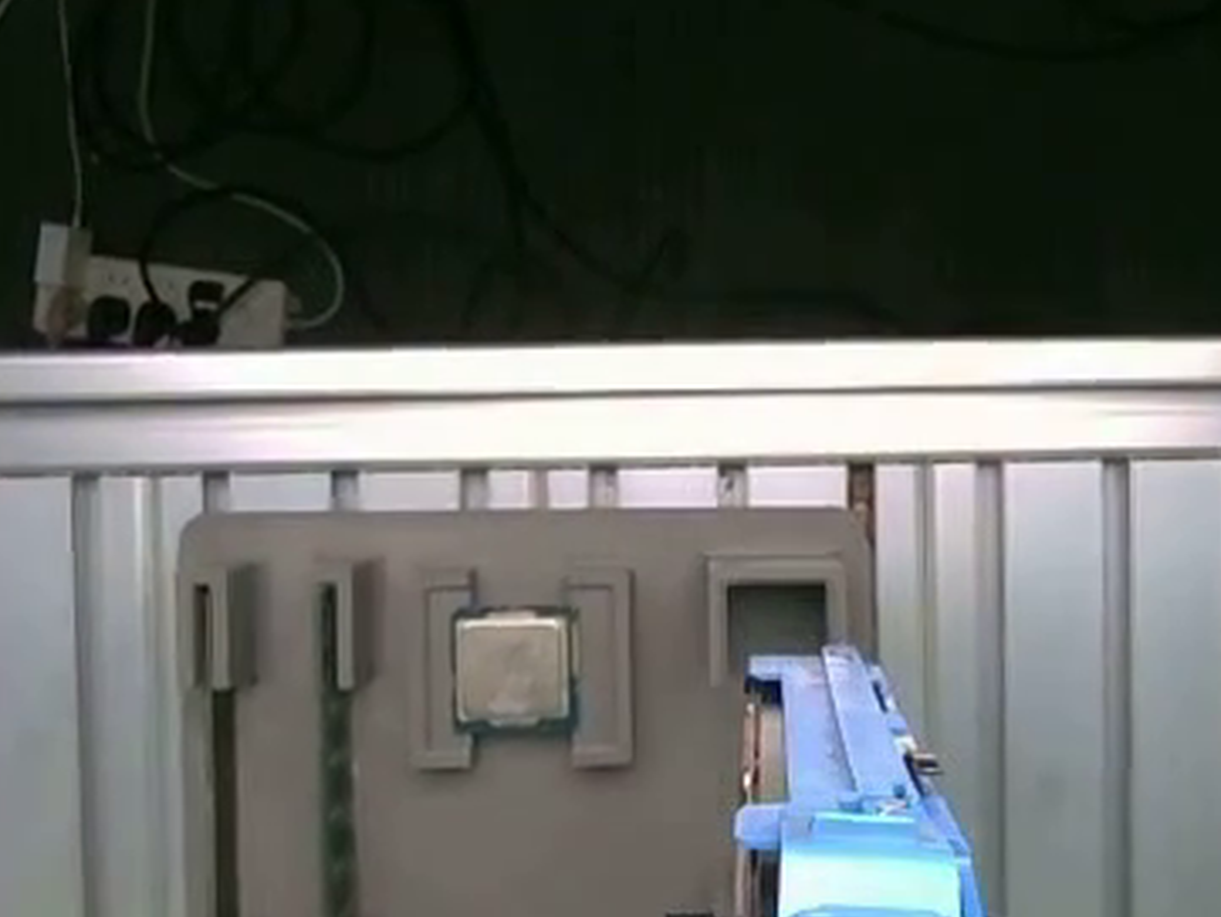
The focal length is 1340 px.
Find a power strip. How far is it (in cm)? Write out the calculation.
Position in the image: (76, 282)
Edges: (34, 282), (290, 305)
Span in the image = sqrt((290 - 34)**2 + (305 - 282)**2) = 257 px
True span ~ 22.5 cm
Depth = focal length * true span / span in the image = 1340 * 22.5 / 257 = 117.3 cm
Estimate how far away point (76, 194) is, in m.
1.237
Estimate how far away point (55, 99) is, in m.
1.237
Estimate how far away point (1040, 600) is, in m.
0.421
